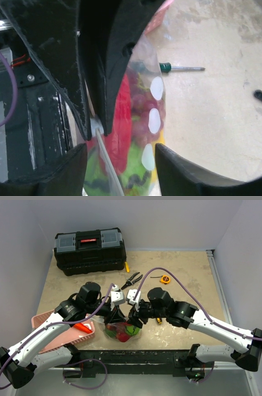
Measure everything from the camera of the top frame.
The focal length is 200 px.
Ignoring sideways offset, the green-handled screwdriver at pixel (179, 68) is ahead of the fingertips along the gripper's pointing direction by 263 mm.
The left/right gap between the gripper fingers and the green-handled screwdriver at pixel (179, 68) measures 124 mm right.
